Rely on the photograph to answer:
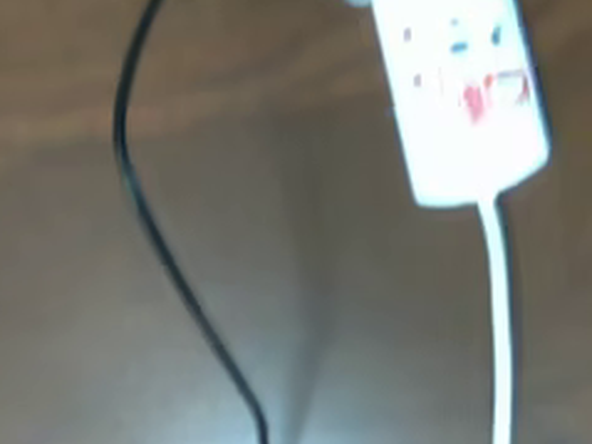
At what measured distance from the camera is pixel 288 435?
1.375 feet

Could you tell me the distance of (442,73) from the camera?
375mm

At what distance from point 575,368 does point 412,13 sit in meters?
0.187

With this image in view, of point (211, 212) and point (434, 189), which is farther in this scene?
point (211, 212)

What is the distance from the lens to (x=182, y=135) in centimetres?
42.2

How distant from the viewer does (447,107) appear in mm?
374

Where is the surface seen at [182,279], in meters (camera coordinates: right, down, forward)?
(-0.060, 0.029, 0.424)

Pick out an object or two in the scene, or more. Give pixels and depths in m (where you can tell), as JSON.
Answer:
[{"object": "cable", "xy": [169, 261]}, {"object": "socket", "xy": [449, 45], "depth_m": 0.375}]

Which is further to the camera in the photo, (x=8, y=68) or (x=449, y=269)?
(x=8, y=68)

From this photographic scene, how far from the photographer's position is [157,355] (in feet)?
1.407

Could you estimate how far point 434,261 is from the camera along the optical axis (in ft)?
1.327

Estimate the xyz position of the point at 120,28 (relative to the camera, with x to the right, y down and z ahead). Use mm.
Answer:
(-95, -105, 426)

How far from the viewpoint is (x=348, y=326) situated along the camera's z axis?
1.353 feet

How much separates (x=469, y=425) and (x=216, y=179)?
17.5cm

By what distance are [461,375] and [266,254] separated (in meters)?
0.114

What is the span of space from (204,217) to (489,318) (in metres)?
0.152

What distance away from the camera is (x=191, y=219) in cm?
42.3
